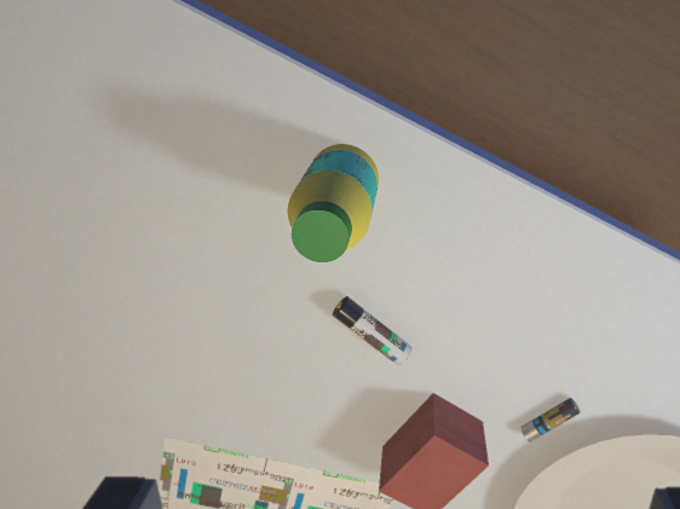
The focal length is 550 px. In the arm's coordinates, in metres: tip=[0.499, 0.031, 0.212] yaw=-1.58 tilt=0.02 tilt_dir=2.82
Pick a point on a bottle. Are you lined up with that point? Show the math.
Bottle: at (333, 202)
Spot straight below the gripper: (418, 142)
Offset right in the picture ≈ -0.044 m
Offset up in the picture ≈ -0.012 m
Picture right, in the arm's axes = (cos(yaw), sin(yaw)) = (cos(-1.58), sin(-1.58)) = (-0.009, -1.000)
Picture up, in the arm's axes = (-sin(yaw), cos(yaw)) = (1.000, -0.009)
Move = offset right · picture right + offset up · picture up = -0.044 · (-0.009, -1.000) + (-0.012) · (1.000, -0.009) = (-0.012, 0.044) m
Target = tip + move = (0.499, 0.031) + (-0.012, 0.044) = (0.487, 0.075) m
Distance to move = √((-0.012)² + 0.044²) = 0.046 m
Lined up (within 0.02 m)? 0.046 ≥ 0.02, so no
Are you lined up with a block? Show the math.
Block: at (433, 456)
Spot straight below the gripper: (418, 142)
Offset right in the picture ≈ 0.018 m
Offset up in the picture ≈ -0.231 m
Picture right, in the arm's axes = (cos(yaw), sin(yaw)) = (cos(-1.58), sin(-1.58)) = (-0.009, -1.000)
Picture up, in the arm's axes = (-sin(yaw), cos(yaw)) = (1.000, -0.009)
Move = offset right · picture right + offset up · picture up = 0.018 · (-0.009, -1.000) + (-0.231) · (1.000, -0.009) = (-0.231, -0.016) m
Target = tip + move = (0.499, 0.031) + (-0.231, -0.016) = (0.268, 0.015) m
Distance to move = √((-0.231)² + (-0.016)²) = 0.232 m
Lined up (within 0.02 m)? 0.232 ≥ 0.02, so no
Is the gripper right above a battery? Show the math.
Battery: at (372, 330)
Spot straight below the gripper: (418, 142)
Offset right in the picture ≈ -0.031 m
Offset up in the picture ≈ -0.138 m
Picture right, in the arm's axes = (cos(yaw), sin(yaw)) = (cos(-1.58), sin(-1.58)) = (-0.009, -1.000)
Picture up, in the arm's axes = (-sin(yaw), cos(yaw)) = (1.000, -0.009)
Move = offset right · picture right + offset up · picture up = -0.031 · (-0.009, -1.000) + (-0.138) · (1.000, -0.009) = (-0.138, 0.032) m
Target = tip + move = (0.499, 0.031) + (-0.138, 0.032) = (0.361, 0.063) m
Distance to move = √((-0.138)² + 0.032²) = 0.142 m
Lined up (within 0.02 m)? 0.142 ≥ 0.02, so no
